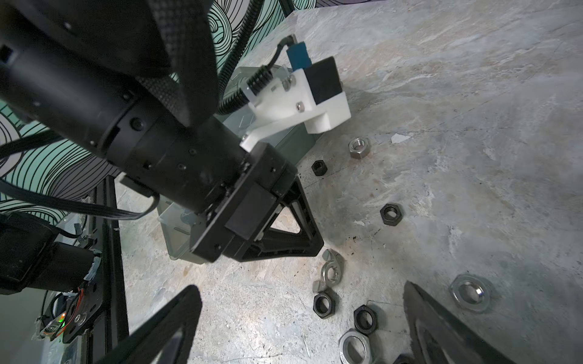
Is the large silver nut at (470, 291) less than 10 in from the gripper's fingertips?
yes
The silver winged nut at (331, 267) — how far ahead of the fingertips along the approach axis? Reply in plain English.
Still 3.0 in.
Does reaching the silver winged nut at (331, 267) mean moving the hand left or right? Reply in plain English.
Hmm, right.
